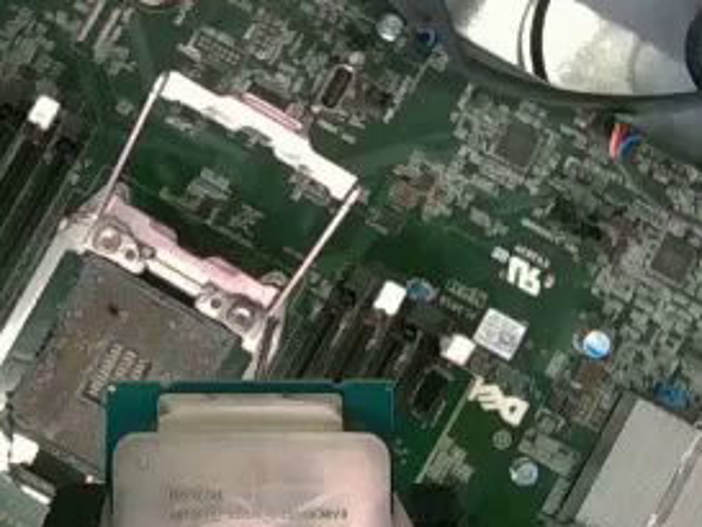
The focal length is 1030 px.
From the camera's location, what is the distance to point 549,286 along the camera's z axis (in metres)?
0.33

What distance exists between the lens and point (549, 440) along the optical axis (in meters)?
0.33

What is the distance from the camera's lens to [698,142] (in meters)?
0.34

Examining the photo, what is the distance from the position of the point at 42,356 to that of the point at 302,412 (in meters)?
0.16

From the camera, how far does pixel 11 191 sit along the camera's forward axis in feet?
0.98

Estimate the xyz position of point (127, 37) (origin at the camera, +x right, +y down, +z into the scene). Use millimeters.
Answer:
(-69, -69, 305)

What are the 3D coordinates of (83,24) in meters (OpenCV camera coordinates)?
(-0.082, -0.073, 0.302)

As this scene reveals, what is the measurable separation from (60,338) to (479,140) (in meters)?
0.14

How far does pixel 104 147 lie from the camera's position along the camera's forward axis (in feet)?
1.00

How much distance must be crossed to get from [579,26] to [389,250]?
9.7cm

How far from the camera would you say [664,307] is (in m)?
0.33

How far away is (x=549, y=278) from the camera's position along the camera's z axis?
0.33 m

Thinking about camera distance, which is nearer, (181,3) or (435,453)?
(181,3)

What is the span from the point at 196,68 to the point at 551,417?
5.95 inches

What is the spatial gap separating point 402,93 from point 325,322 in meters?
0.07

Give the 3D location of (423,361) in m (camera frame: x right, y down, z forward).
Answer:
(0.020, 0.028, 0.313)

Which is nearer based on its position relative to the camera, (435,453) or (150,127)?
(150,127)

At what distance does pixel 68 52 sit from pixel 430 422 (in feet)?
0.51

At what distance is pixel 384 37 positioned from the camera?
12.40 inches

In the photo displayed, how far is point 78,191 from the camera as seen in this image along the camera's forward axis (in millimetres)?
305

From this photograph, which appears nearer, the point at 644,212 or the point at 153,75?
the point at 153,75
